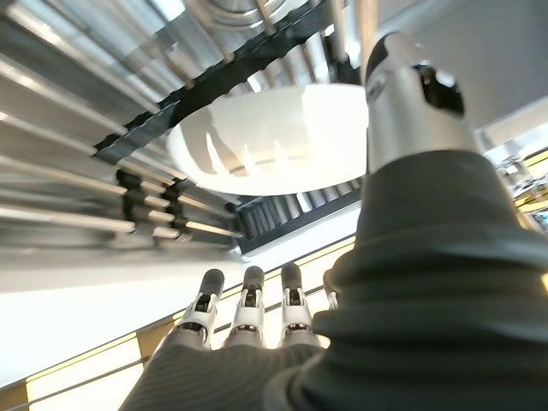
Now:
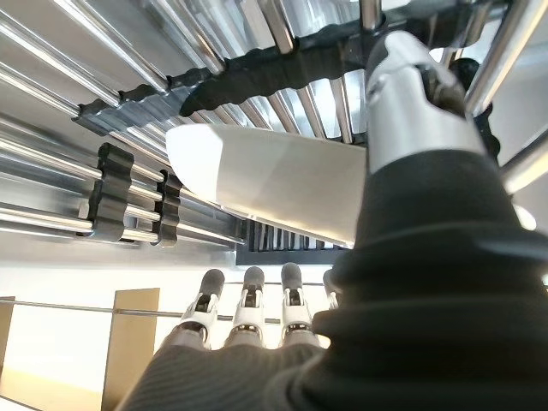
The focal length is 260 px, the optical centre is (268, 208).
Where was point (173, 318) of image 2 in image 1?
hidden
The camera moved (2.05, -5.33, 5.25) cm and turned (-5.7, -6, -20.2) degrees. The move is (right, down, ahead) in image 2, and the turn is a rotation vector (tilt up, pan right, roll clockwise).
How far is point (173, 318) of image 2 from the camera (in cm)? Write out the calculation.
Same point in image 1: hidden, so can't triangulate
Depth by eye ≈ 53.6 cm
